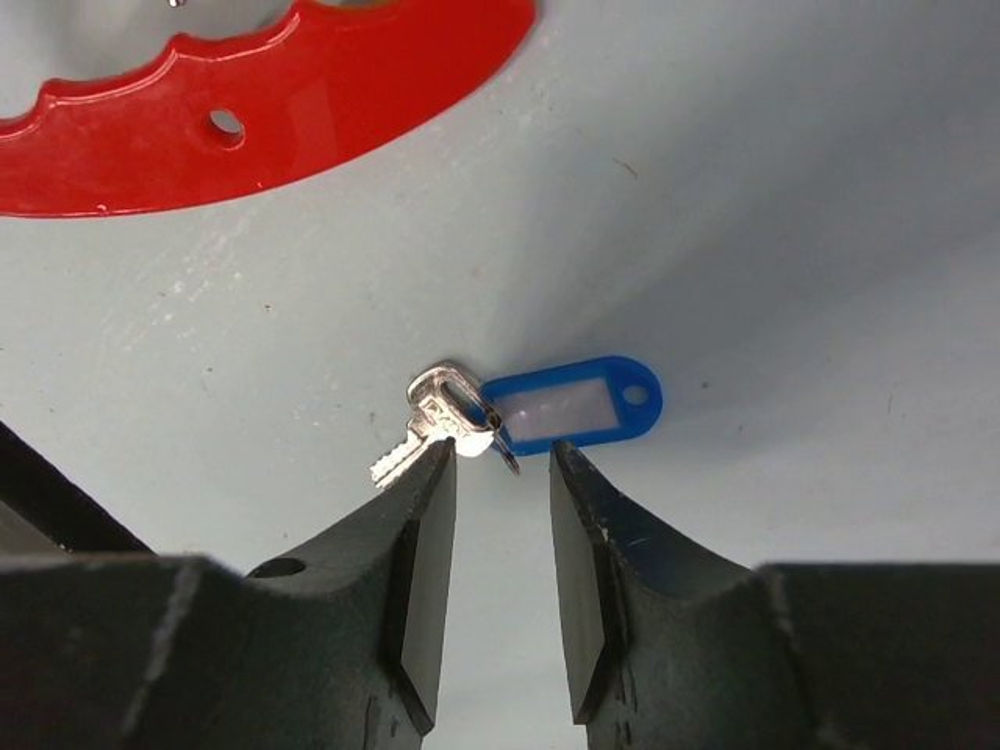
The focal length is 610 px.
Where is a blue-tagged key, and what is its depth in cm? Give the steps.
Position in the image: (605, 399)
Endpoints: (504, 420), (660, 389)
Apparent size = sqrt((660 - 504)^2 + (420 - 389)^2) = 159 px
Physical size ≈ 4.1 cm
Depth = focal length * physical size / apparent size = 610 * 4.1 / 159 = 15.7 cm
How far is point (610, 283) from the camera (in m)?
0.13
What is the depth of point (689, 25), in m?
0.10
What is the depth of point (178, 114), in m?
0.10
